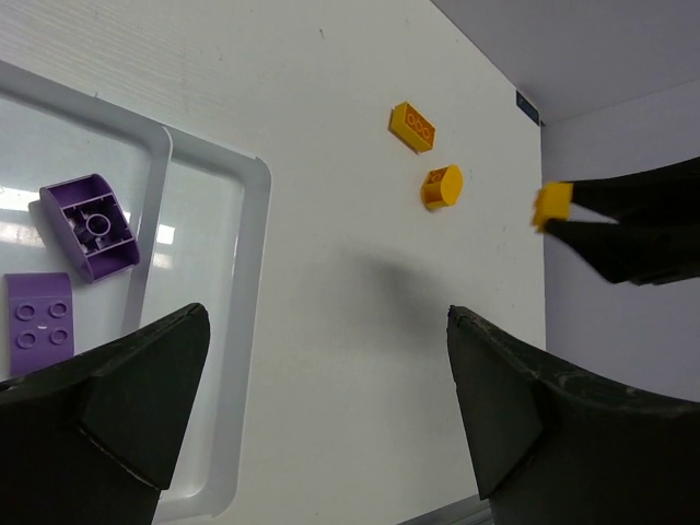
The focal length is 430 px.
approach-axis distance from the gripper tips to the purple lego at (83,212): 10.4 cm
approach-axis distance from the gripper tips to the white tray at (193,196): 18.0 cm
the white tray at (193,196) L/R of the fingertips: Left
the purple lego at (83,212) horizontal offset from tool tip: 15.0 cm left
